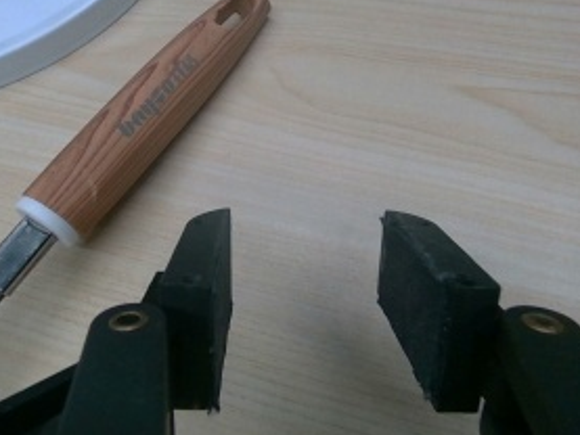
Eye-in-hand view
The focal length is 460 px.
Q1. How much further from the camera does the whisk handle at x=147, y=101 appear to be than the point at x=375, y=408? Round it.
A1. About 3 centimeters.

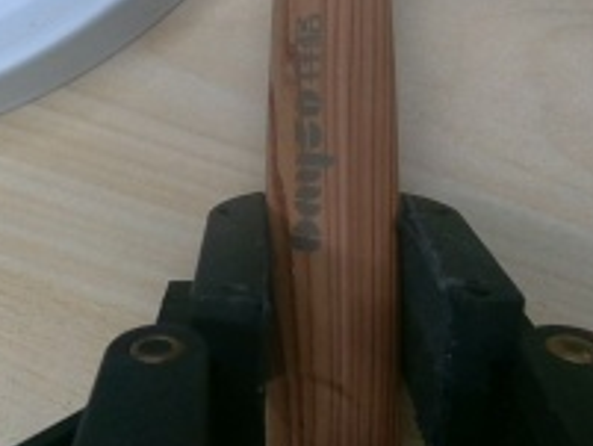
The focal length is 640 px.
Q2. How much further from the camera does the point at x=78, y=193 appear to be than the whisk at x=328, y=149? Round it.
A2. About 4 centimeters.

